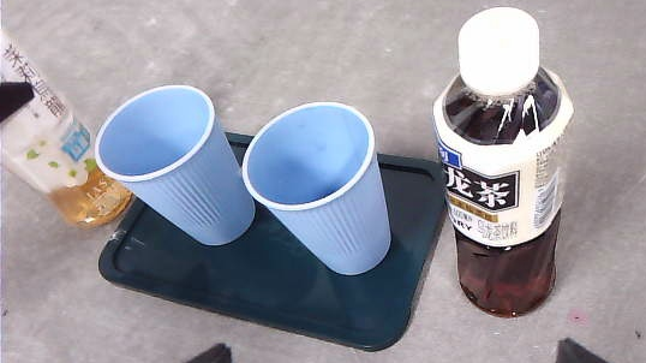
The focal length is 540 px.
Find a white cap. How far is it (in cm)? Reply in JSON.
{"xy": [500, 37], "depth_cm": 20.8}
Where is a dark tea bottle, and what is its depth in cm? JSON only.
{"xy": [502, 115], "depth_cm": 22.1}
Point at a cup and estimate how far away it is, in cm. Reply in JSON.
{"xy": [163, 146], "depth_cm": 41.0}
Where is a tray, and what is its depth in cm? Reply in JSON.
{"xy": [262, 278], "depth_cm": 41.3}
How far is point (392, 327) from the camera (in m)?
0.368
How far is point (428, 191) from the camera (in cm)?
42.6
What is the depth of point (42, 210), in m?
0.502
